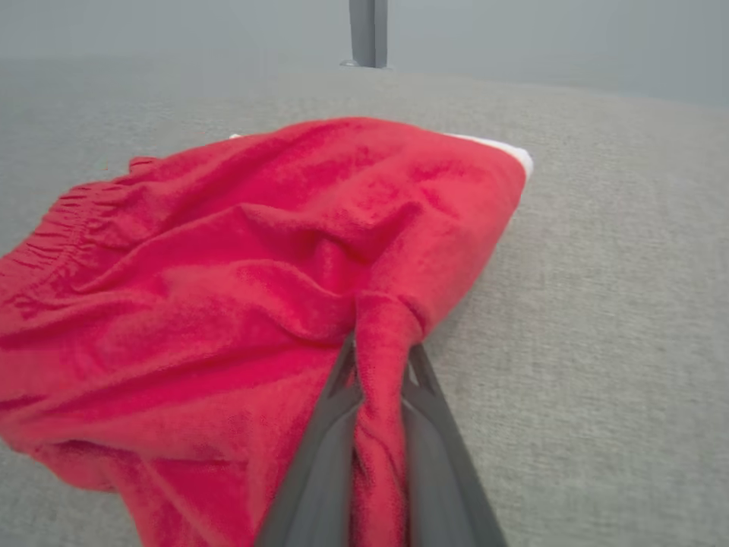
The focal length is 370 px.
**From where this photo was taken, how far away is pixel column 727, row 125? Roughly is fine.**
About 25 centimeters

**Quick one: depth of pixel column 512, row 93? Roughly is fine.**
About 28 centimeters

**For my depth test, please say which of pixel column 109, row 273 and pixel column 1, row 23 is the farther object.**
Pixel column 1, row 23

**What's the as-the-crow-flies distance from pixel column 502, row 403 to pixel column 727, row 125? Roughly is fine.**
About 28 centimeters

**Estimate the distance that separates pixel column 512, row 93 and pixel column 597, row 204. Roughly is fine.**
About 14 centimeters

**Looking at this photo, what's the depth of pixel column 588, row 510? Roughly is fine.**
About 10 centimeters

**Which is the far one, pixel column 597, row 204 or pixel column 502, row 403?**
Pixel column 597, row 204

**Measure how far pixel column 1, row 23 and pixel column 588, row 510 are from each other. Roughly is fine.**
About 111 centimeters

